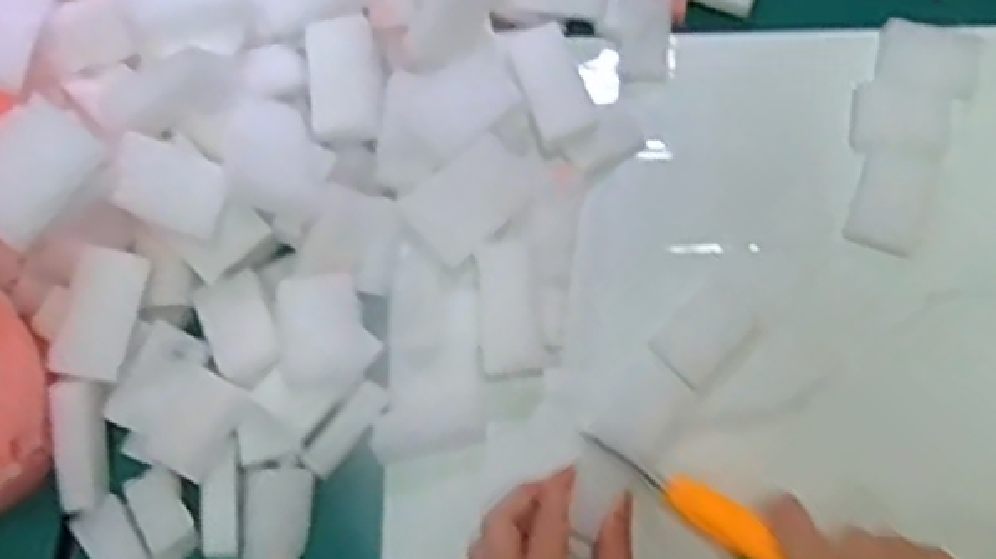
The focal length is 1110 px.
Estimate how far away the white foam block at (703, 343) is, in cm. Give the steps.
Edge pixels: (744, 292), (671, 370)
Physical size: about 5.3 cm
Size in pixels = sqrt((744 - 671)^2 + (370 - 292)^2) = 107 px
Depth = focal length * physical size / size in pixels = 1110 * 5.3 / 107 = 55.0 cm
